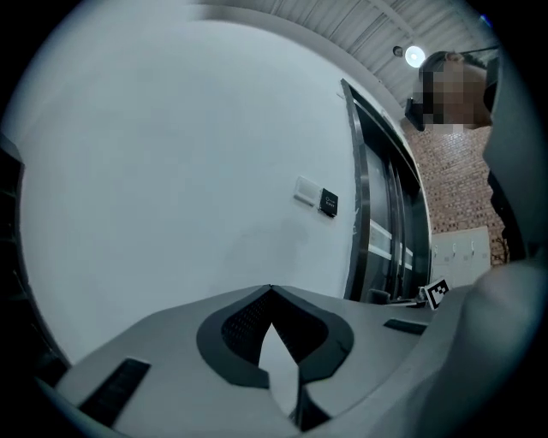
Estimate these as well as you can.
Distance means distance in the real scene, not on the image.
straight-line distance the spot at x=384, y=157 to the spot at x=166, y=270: 223.6 centimetres
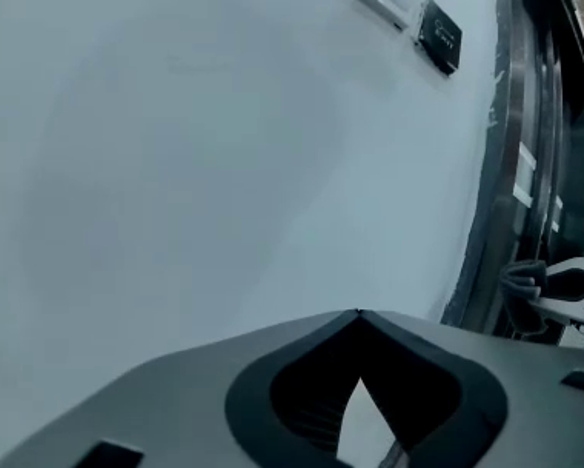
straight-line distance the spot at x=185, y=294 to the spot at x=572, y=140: 257.6 centimetres
